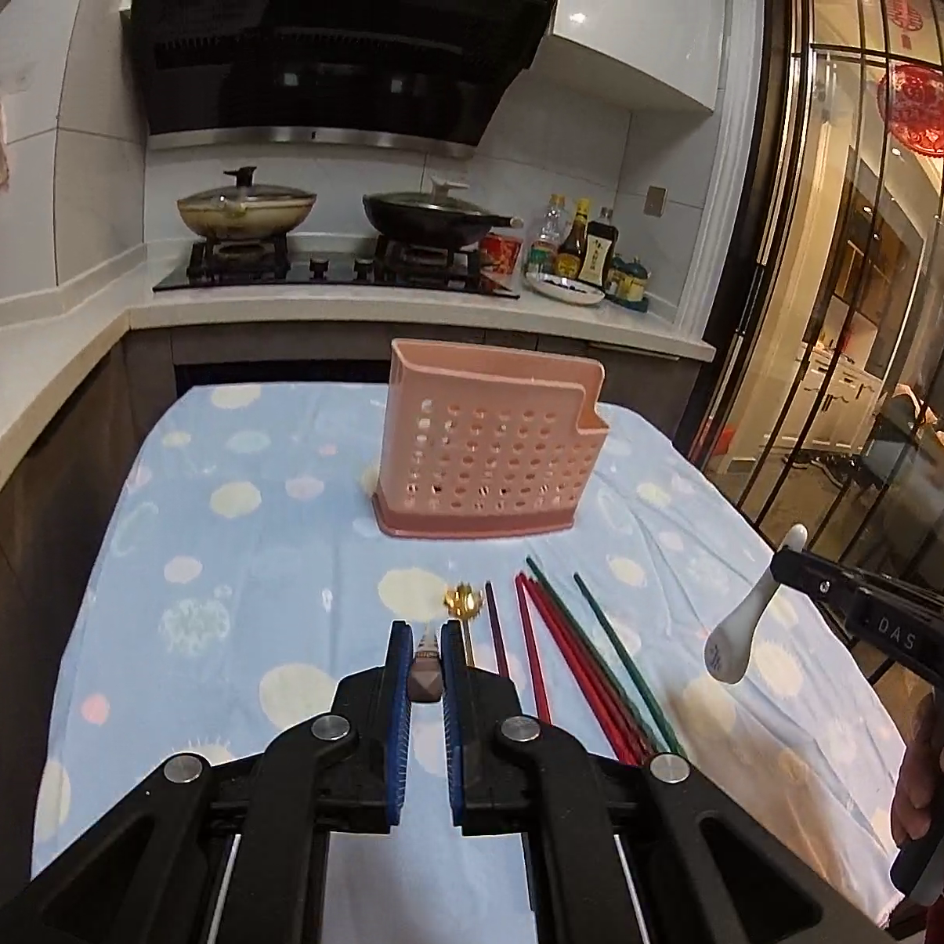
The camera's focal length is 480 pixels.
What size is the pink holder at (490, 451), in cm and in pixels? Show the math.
Actual size ≈ 15.8 cm
Opposite edges: (482, 538), (503, 348)
Size in the image = √((503 − 482)² + (538 − 348)²) = 191 px
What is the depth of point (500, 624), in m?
0.33
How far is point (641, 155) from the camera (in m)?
1.10
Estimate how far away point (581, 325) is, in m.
0.91
